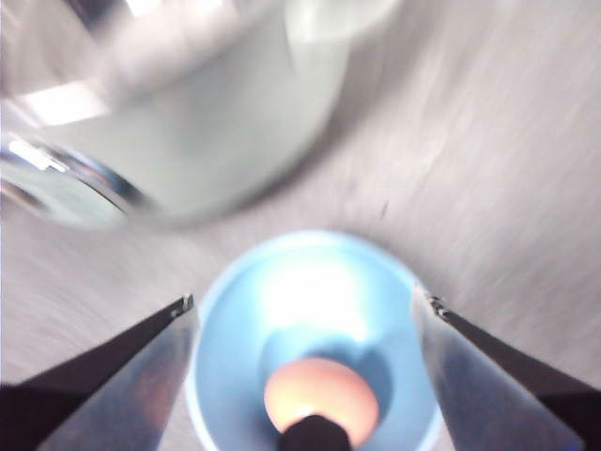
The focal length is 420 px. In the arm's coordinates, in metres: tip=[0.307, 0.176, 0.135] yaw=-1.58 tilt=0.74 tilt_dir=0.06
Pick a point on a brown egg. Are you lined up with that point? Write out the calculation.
Brown egg: at (312, 385)
Spot straight below the gripper: (317, 342)
Error right in the image ~ -0.002 m
Error up in the image ~ -0.024 m
Image right, in the arm's axes = (cos(yaw), sin(yaw)) = (cos(-1.58), sin(-1.58)) = (-0.009, -1.000)
Image up, in the arm's axes = (-sin(yaw), cos(yaw)) = (1.000, -0.009)
Move = error right * image right + error up * image up = -0.002 * (-0.009, -1.000) + (-0.024) * (1.000, -0.009) = (-0.024, 0.002) m
Goal = tip + move = (0.307, 0.176) + (-0.024, 0.002) = (0.283, 0.178) m
Distance to move = sqrt((-0.024)**2 + 0.002**2) = 0.024 m
Lined up (within 0.02 m)? 0.024 >= 0.02, so no
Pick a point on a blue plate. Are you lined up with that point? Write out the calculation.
Blue plate: at (310, 293)
Spot straight below the gripper: (317, 342)
Error right in the image ~ -0.003 m
Error up in the image ~ 0.026 m
Image right, in the arm's axes = (cos(yaw), sin(yaw)) = (cos(-1.58), sin(-1.58)) = (-0.009, -1.000)
Image up, in the arm's axes = (-sin(yaw), cos(yaw)) = (1.000, -0.009)
Move = error right * image right + error up * image up = -0.003 * (-0.009, -1.000) + 0.026 * (1.000, -0.009) = (0.026, 0.003) m
Goal = tip + move = (0.307, 0.176) + (0.026, 0.003) = (0.333, 0.179) m
Distance to move = sqrt(0.026**2 + 0.003**2) = 0.026 m
Lined up (within 0.02 m)? 0.026 >= 0.02, so no
